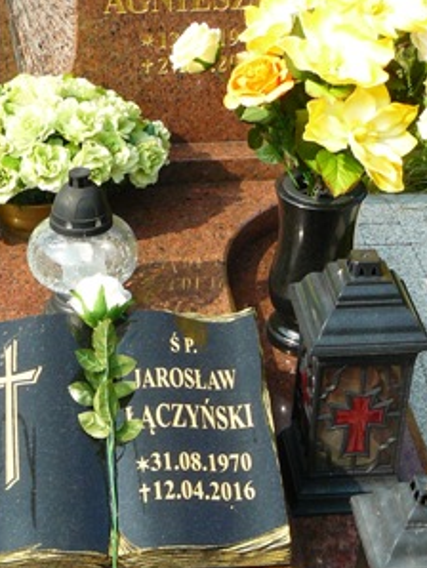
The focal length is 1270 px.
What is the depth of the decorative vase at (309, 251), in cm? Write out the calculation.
Endpoints: (320, 194), (294, 352)
Actual size ≈ 27.6 cm
Size in the image = √((320 − 294)² + (352 − 194)²) = 160 px
Depth = focal length × actual size / size in the image = 1270 × 27.6 / 160 = 219.1 cm
